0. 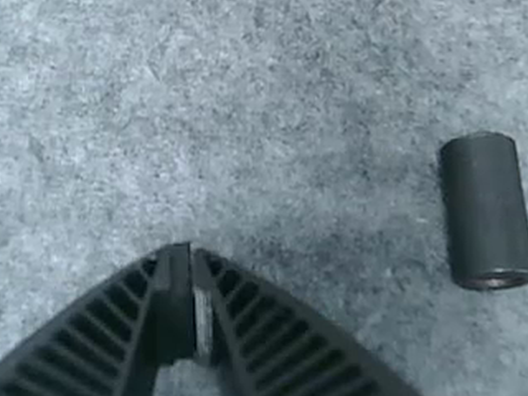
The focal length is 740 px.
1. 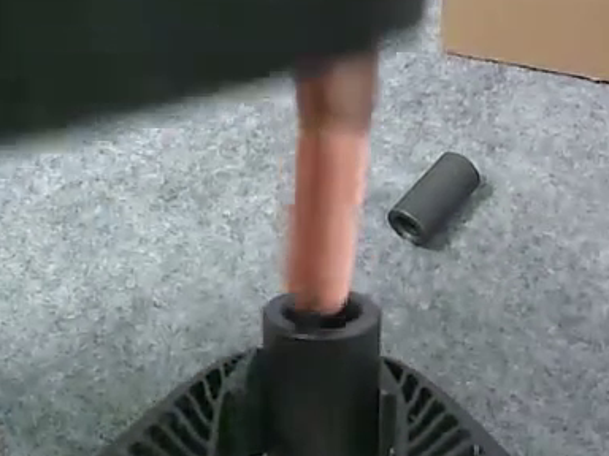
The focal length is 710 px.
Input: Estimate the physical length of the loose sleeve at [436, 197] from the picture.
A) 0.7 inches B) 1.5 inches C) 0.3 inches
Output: B
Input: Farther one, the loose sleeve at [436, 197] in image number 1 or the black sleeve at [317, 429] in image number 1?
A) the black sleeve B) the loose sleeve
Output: B
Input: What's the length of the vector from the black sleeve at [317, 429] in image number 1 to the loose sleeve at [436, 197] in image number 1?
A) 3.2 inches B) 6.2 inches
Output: B
